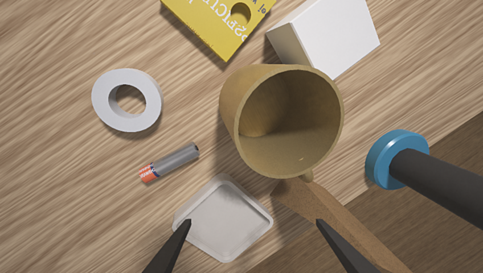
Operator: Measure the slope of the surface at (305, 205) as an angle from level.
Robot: 90 degrees
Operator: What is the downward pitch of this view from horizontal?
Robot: 67 degrees
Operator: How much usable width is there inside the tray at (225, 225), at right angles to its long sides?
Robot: 8.4 cm
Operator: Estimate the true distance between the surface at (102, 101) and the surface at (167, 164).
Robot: 8.4 cm
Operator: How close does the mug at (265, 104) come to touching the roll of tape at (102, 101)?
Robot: 5.7 cm
